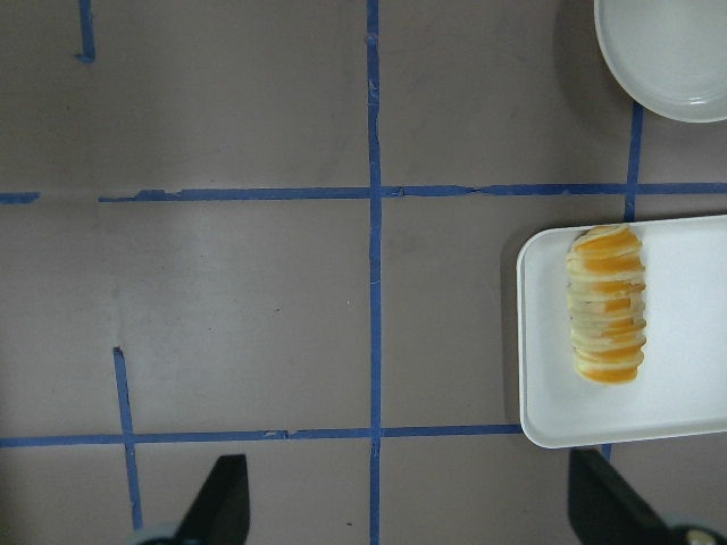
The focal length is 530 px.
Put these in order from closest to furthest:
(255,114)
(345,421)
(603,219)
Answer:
(255,114) → (603,219) → (345,421)

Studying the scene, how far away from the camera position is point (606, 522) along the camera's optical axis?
122 millimetres

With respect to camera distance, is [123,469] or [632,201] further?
[123,469]

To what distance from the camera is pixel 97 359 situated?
50.5cm

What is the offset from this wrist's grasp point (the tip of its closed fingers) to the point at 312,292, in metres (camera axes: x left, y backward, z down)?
(0.062, -0.339, -0.039)

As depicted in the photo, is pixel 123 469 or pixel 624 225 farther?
pixel 123 469

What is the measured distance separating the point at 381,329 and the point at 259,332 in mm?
116

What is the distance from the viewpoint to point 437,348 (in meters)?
0.514

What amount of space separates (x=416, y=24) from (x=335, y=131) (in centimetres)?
11.3

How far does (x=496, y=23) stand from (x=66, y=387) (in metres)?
0.522

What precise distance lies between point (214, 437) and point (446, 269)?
0.931 ft

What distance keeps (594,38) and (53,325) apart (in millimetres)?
557

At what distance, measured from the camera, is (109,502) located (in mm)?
537

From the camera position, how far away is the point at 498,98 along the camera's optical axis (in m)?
0.468

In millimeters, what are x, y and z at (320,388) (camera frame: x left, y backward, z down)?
(44, -518, 114)

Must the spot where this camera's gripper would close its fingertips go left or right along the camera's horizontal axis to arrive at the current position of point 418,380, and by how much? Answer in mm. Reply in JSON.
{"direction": "right", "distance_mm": 40}

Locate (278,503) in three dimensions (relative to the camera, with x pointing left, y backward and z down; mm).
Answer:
(89, -543, 237)

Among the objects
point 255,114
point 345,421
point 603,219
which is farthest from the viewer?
point 345,421

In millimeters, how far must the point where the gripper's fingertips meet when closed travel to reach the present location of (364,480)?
411

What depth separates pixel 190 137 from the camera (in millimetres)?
466

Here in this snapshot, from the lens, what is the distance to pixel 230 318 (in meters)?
0.501

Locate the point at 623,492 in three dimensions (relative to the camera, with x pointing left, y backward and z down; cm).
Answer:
(-5.8, -11.9, 5.0)

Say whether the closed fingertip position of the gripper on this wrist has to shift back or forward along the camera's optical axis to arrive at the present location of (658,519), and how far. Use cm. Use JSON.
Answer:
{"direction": "back", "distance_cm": 5.1}

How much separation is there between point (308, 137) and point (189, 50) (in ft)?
0.406

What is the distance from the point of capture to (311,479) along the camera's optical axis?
0.538 metres

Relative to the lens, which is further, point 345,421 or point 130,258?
point 345,421

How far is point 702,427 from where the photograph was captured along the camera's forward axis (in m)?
0.537
